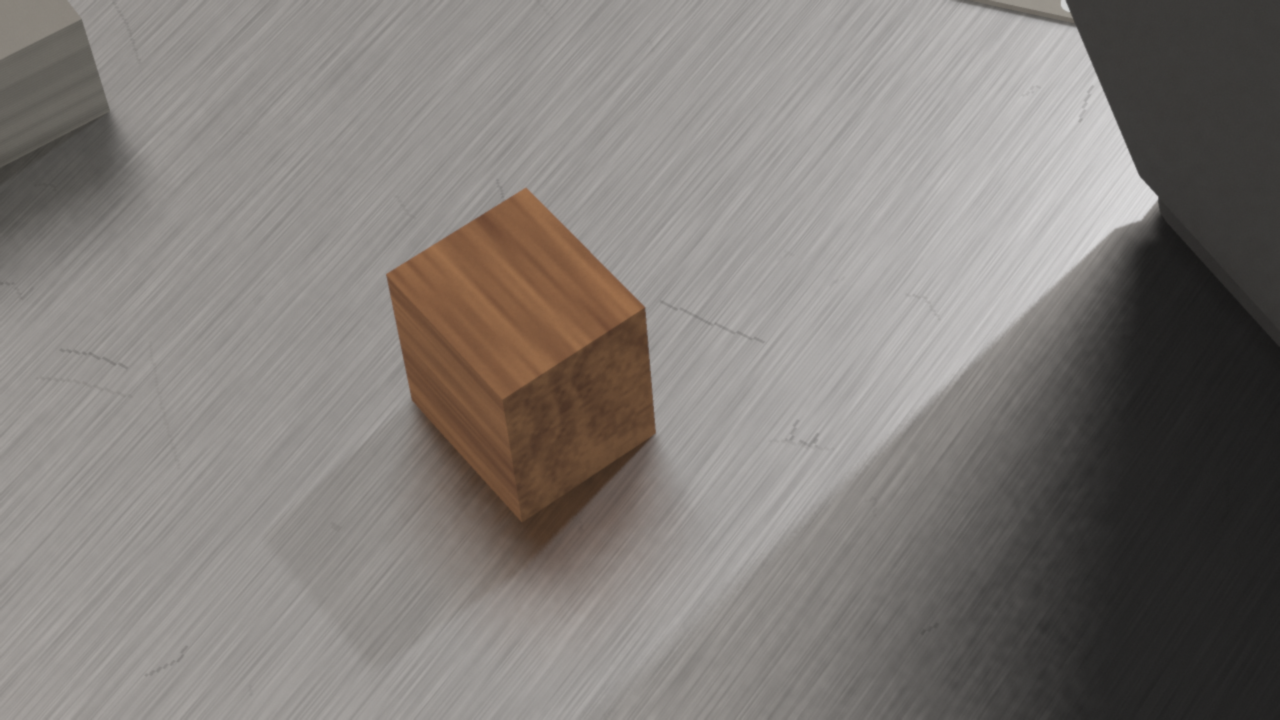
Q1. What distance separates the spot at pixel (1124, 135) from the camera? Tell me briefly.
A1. I'd estimate 559 millimetres.

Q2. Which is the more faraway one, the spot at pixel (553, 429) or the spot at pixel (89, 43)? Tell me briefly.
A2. The spot at pixel (89, 43) lies farther out.

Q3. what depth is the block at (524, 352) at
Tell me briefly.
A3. The camera is 518 millimetres from the block at (524, 352).

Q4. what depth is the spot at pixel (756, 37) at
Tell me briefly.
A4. About 616 millimetres.

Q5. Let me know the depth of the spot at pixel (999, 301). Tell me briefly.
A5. It's about 571 millimetres away.

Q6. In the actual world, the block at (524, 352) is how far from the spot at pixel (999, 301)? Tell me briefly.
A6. That's roughly 107 millimetres.

